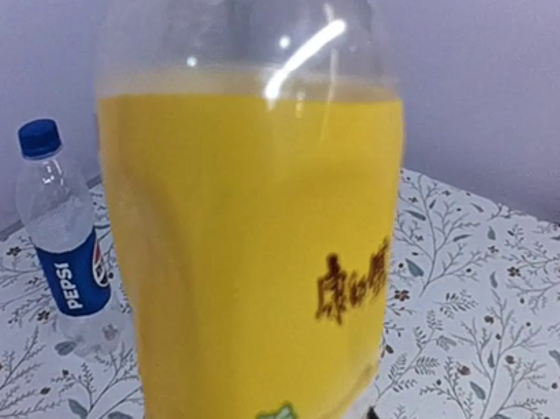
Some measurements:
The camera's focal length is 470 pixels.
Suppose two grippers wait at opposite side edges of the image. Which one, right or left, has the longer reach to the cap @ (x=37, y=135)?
right
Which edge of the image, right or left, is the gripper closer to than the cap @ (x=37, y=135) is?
right
